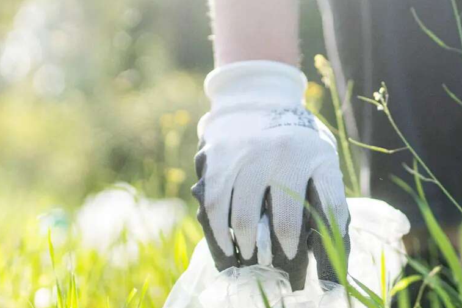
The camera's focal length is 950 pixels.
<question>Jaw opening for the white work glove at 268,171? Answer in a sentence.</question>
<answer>It's about 10.6 centimetres across.</answer>
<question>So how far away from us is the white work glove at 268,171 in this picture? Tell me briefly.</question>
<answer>Roughly 66.9 centimetres.</answer>
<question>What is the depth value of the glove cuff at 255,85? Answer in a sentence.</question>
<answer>It's roughly 71.1 centimetres from the lens.</answer>
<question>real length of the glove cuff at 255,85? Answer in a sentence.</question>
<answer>I'd say 7.7 centimetres.</answer>
